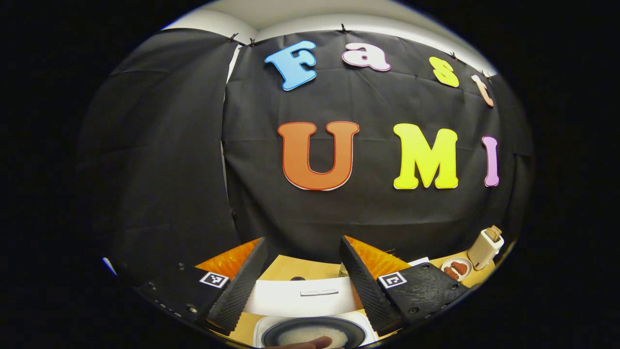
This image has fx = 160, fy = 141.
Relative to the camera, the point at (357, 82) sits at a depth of 52.6 centimeters.
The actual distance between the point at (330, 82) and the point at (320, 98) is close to 10.4 centimeters.
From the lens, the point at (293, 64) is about 54.2 centimeters away.
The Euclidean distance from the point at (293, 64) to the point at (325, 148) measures 50.0 centimeters.
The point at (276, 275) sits 47.8 centimeters from the camera.
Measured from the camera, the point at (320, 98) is 57.0 centimeters away.
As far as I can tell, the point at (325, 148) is 59.5 centimeters from the camera.
